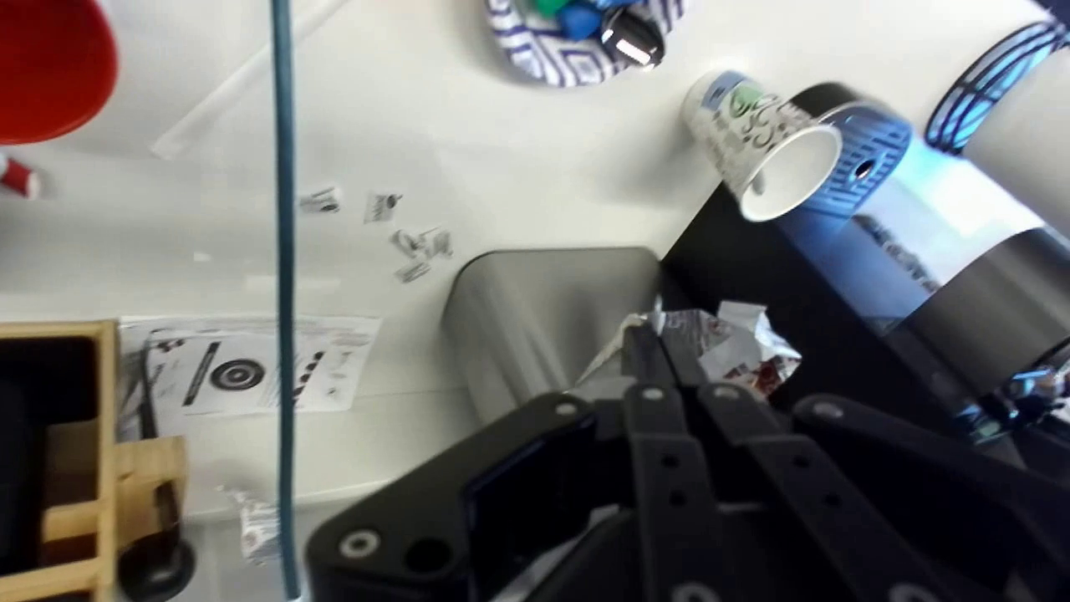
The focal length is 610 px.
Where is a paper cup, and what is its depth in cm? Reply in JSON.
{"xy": [771, 147], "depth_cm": 45.1}
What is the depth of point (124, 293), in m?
0.437
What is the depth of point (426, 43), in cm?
39.5
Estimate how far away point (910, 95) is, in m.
0.630
